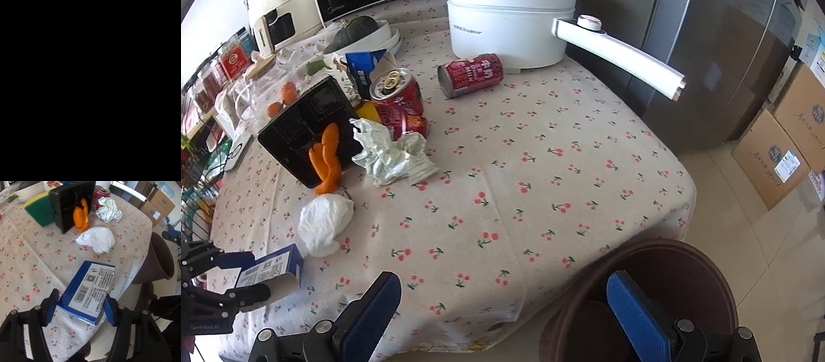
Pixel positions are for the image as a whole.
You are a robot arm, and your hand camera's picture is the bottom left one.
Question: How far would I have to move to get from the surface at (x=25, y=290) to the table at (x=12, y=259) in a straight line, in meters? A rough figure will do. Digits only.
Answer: 0.08

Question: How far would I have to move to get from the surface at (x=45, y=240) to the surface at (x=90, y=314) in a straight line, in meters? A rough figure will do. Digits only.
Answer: 0.17

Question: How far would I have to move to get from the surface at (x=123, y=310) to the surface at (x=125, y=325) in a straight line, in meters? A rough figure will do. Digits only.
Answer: 0.02

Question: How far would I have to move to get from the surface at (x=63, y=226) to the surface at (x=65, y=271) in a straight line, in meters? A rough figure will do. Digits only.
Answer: 0.10

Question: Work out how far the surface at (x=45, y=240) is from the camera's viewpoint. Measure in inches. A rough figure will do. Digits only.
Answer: 6

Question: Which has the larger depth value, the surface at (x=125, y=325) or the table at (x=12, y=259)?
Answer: table at (x=12, y=259)

